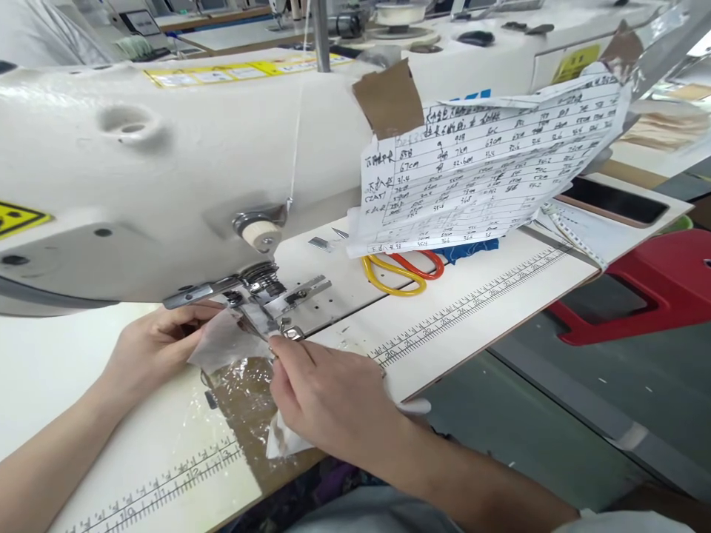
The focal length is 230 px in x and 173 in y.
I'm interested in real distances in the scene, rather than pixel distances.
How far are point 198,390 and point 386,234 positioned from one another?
0.862 feet

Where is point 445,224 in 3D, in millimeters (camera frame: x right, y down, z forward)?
(78, -49, 213)

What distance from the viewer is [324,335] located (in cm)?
25.0

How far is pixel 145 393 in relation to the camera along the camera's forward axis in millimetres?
181

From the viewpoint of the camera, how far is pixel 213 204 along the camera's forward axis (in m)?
0.086

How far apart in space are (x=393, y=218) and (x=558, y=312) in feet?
3.673

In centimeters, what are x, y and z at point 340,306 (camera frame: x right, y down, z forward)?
(-1.9, 6.1, 27.1)

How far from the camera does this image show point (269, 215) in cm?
10.0

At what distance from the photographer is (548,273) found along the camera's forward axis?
0.305 meters

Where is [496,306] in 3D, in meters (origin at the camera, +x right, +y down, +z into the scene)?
(0.157, 0.060, 0.277)

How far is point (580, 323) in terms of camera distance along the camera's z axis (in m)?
0.937

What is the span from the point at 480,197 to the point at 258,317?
259 millimetres

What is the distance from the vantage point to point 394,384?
22.4 centimetres

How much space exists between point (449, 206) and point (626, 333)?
1278mm

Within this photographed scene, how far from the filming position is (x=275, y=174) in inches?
3.53

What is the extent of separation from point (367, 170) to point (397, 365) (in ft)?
0.750

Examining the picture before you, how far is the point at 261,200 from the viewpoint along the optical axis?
0.311 ft
